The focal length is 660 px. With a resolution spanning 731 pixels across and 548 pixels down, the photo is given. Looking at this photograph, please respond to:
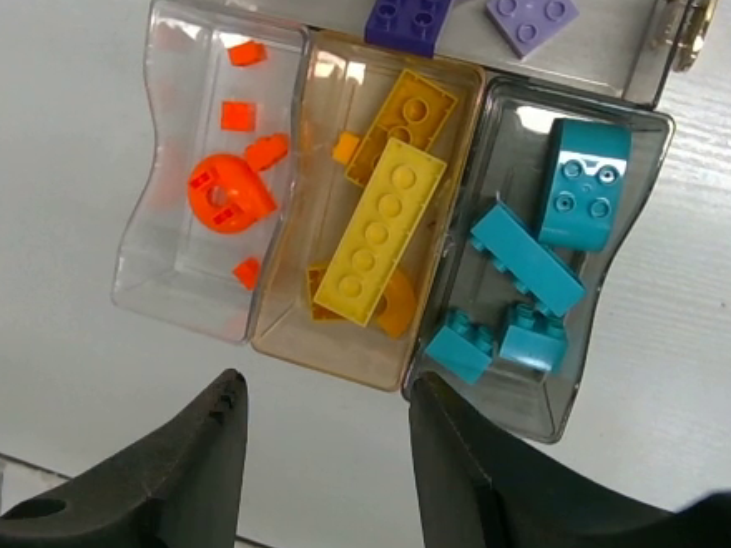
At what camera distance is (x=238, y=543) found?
438mm

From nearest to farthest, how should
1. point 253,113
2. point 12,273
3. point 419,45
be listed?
1. point 419,45
2. point 253,113
3. point 12,273

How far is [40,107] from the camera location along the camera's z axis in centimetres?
39.1

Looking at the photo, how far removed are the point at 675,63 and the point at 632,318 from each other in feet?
0.44

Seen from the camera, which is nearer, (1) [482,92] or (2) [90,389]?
(1) [482,92]

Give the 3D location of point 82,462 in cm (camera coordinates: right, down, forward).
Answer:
(-20.0, 13.3, 44.8)

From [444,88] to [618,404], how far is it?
0.20m

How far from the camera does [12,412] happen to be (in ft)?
1.47

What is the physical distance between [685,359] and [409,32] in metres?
0.23

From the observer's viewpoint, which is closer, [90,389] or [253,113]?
[253,113]

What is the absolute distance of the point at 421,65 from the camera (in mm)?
313

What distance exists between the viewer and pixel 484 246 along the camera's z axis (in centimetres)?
33.7

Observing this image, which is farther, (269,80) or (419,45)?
(269,80)

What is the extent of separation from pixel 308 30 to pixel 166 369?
0.775 feet

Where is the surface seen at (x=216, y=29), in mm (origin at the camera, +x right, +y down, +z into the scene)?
(-83, -136, 360)

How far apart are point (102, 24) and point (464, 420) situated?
35.7 cm

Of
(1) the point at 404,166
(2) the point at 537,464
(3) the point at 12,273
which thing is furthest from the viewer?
(3) the point at 12,273

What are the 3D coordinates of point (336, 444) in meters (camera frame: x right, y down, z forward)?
(-0.019, 0.107, 0.410)

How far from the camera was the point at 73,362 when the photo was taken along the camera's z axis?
43.0 centimetres

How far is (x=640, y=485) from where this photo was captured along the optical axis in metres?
0.38

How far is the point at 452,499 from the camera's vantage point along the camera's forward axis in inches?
3.79

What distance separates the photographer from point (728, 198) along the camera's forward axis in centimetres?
33.9

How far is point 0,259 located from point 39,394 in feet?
0.32
